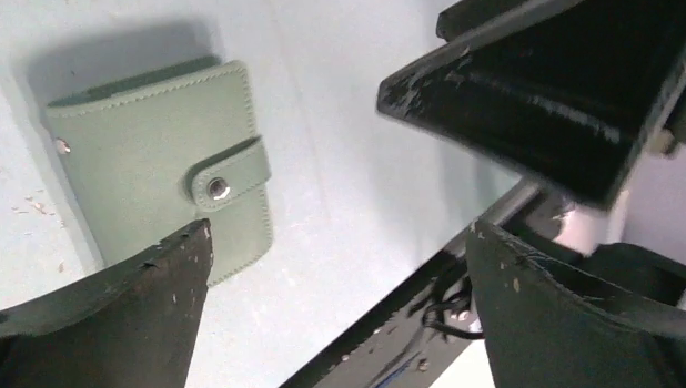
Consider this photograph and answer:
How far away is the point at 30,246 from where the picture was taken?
0.191 metres

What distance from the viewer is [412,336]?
40.1cm

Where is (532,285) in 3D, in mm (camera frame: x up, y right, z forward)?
(-19, 39, 100)

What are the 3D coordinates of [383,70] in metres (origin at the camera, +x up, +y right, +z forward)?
(0.075, 0.024, 0.285)

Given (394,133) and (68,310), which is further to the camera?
(394,133)

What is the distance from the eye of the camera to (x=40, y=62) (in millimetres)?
172

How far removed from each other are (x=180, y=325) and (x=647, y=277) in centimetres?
36.2

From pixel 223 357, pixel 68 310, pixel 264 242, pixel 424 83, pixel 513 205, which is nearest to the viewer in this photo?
pixel 68 310

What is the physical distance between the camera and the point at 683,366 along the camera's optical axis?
2.22 inches

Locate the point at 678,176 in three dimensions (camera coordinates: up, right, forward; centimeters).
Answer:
(2.3, 43.9, 61.8)

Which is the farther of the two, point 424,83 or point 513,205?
point 513,205

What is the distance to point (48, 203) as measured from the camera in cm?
19.0

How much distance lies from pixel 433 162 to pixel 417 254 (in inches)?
2.95

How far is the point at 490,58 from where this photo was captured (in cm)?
13.9

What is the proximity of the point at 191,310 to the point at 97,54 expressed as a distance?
11.4 centimetres

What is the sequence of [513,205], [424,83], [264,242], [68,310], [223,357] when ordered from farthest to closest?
[513,205] > [223,357] > [264,242] > [424,83] > [68,310]

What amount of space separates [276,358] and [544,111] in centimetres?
23.6

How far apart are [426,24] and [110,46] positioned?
0.619ft

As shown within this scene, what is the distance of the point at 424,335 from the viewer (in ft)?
1.350

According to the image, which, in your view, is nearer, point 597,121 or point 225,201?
point 597,121

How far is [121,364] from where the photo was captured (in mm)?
91

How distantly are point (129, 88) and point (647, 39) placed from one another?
183 millimetres

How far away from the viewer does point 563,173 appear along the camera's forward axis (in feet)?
0.461
